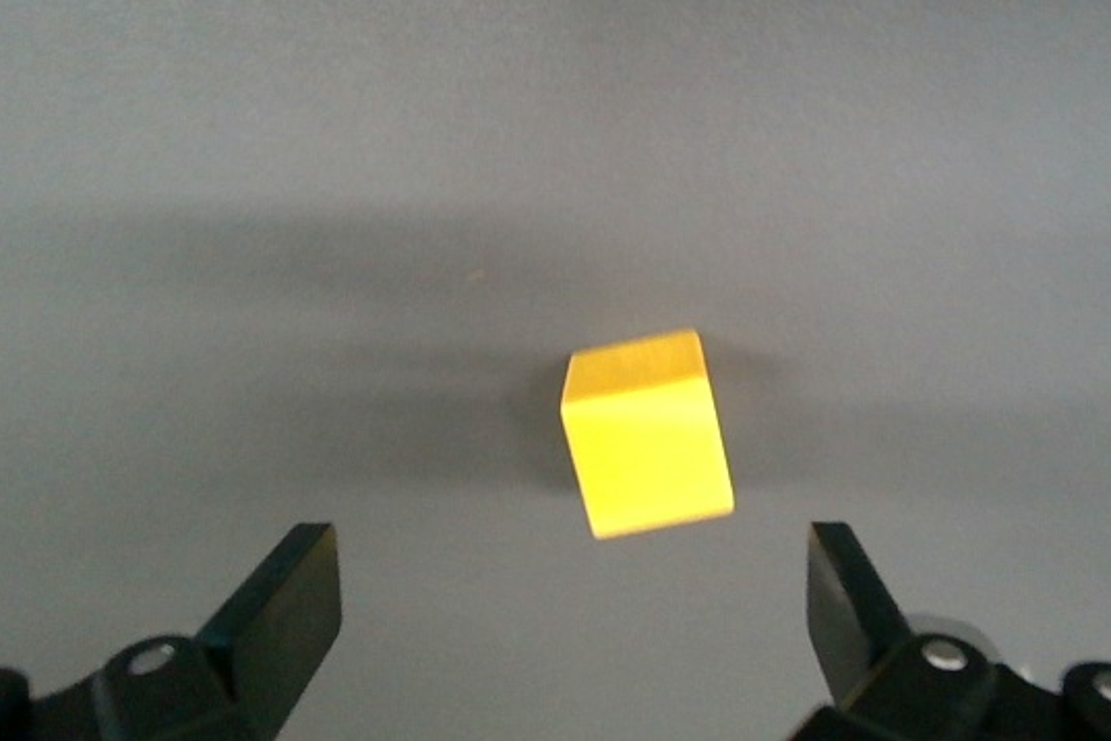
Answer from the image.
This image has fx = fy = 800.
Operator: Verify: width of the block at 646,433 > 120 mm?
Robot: Nope.
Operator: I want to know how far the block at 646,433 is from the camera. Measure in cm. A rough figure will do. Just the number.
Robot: 26
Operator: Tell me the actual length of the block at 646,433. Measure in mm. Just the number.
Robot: 70
